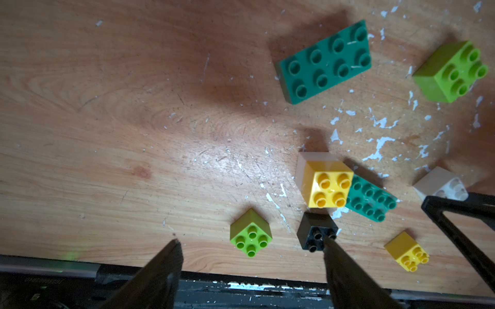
(1) If you push the black brick near (316, 232) sideways from its left side, as seen from the camera, does it move toward the gripper or away from the gripper?
Solution: away from the gripper
(2) From this camera angle, which side of the lime brick near (250, 235) should you search to find the long dark green brick near (370, 198): left or right?
Solution: right
(3) Suppose the picture is spun 180°: on which side of the yellow brick near (326, 187) does the lime brick near (250, 235) land, right or left?
Solution: right
(4) Would the horizontal pixel coordinate of the centre be larger than that of the long dark green brick near (370, 198)?
Solution: no
